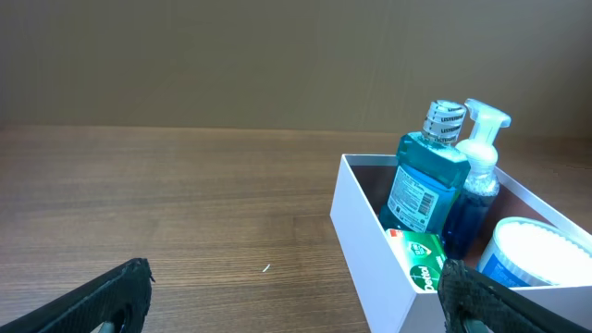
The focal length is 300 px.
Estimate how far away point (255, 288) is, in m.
0.293
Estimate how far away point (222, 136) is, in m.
0.576
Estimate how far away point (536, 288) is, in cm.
21.3
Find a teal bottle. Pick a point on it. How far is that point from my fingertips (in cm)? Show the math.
Where the fingertips would meet: pixel (293, 273), depth ≈ 9.5 cm
Teal bottle: pixel (435, 166), depth ≈ 28.8 cm
Forward = object depth − fingertip depth = 28.8 − 9.5 = 19.3 cm
Right of the fingertips ≈ 13.5 cm
Down from the fingertips ≈ -3.4 cm
Distance = √(forward² + right² + down²) = √(19.3² + 13.5² + (-3.4)²) = 23.8 cm
